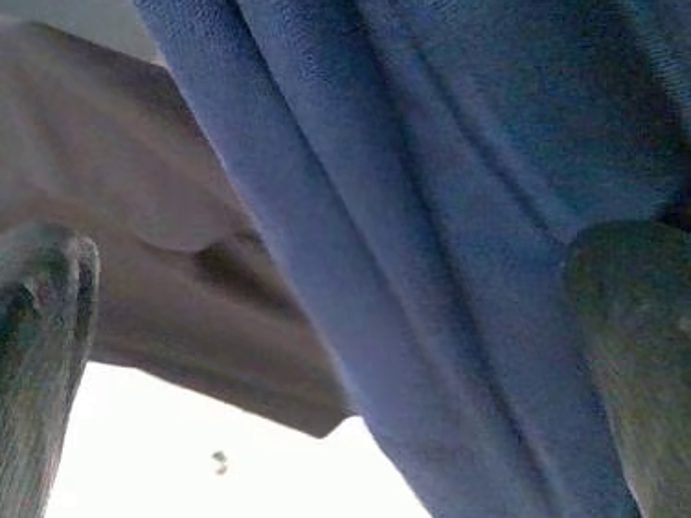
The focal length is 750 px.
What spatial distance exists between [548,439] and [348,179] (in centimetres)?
5.2

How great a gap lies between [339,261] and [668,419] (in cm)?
5.2

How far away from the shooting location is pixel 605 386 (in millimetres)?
92

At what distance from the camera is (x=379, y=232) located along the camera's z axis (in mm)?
108

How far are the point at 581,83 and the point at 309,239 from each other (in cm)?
4.4

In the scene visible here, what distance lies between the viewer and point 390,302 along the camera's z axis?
0.12 metres

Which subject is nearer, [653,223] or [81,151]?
[653,223]

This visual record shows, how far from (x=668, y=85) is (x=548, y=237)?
0.080 ft

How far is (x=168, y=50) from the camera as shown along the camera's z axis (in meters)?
0.10

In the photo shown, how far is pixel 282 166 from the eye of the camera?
106 mm

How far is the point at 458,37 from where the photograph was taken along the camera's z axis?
88 millimetres

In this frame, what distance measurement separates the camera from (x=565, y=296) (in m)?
0.10

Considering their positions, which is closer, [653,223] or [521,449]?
[653,223]

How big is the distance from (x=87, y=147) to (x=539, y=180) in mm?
287

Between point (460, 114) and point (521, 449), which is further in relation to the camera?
point (521, 449)

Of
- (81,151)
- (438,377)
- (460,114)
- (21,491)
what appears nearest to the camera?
(21,491)

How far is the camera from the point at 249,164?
10.7 cm

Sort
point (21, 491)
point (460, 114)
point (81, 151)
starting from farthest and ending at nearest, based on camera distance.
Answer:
point (81, 151) > point (460, 114) > point (21, 491)

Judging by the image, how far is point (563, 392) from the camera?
11.1cm

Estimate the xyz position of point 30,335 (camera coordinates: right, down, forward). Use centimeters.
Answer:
(-3.1, 0.7, 7.1)

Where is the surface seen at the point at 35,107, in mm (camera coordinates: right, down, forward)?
(-140, -69, 322)

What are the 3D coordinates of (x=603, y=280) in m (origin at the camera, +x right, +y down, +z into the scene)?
(0.030, 0.002, 0.088)

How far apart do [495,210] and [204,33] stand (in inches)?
1.81
